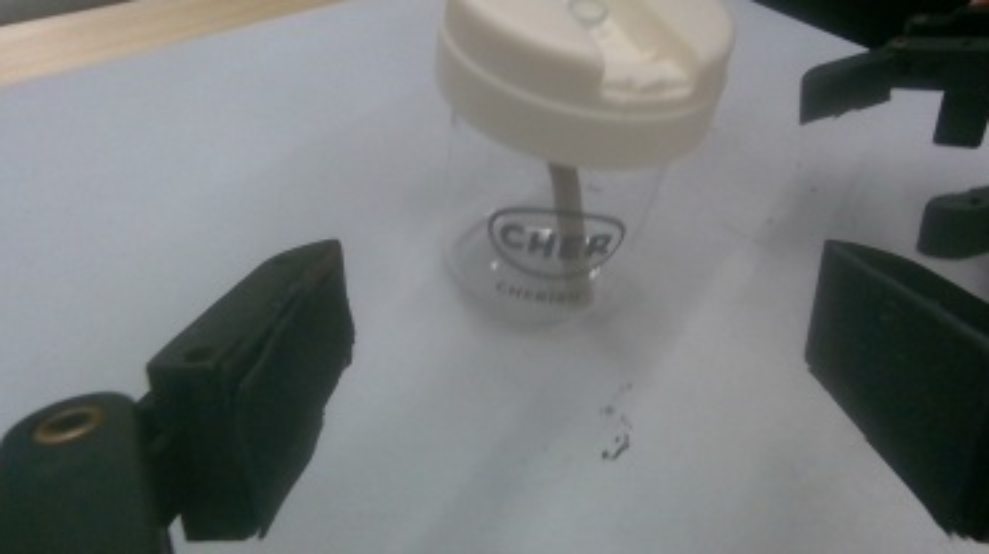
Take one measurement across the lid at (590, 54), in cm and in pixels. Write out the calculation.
Actual size ≈ 7.4 cm
Endpoints: (442, 23), (724, 82)
Size in pixels = sqrt((724 - 442)^2 + (82 - 23)^2) = 288 px
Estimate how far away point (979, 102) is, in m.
0.244
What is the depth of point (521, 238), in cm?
18.0
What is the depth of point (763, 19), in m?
0.475
